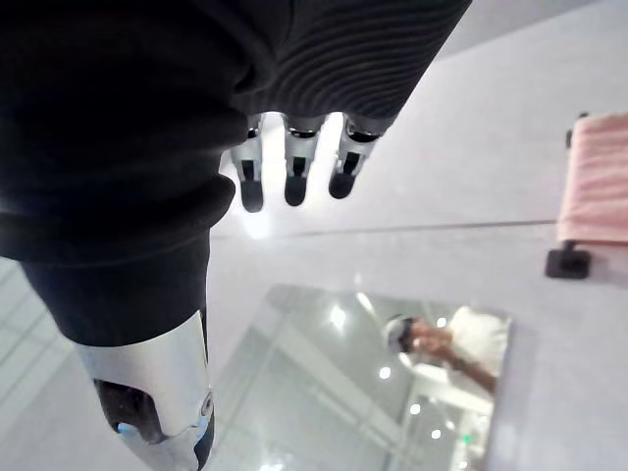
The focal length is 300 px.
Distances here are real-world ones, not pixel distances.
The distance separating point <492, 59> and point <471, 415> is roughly 119.5 cm.
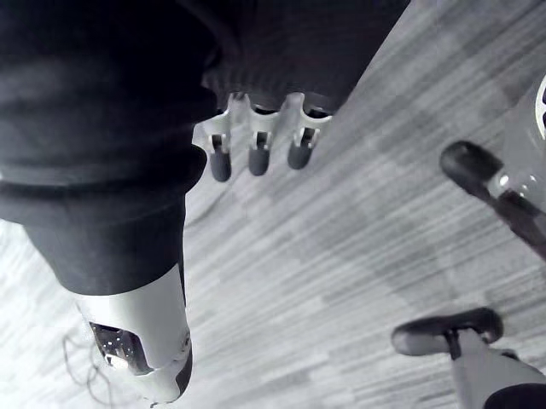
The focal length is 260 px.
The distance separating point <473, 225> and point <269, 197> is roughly 45.8 cm.
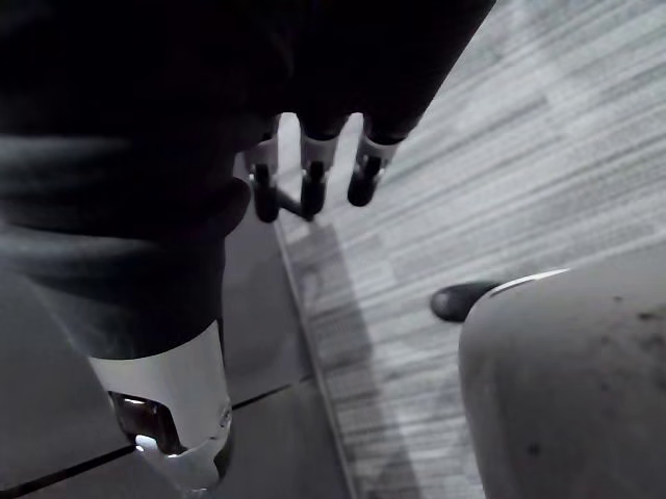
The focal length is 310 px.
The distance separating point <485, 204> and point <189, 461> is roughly 57.7 cm.
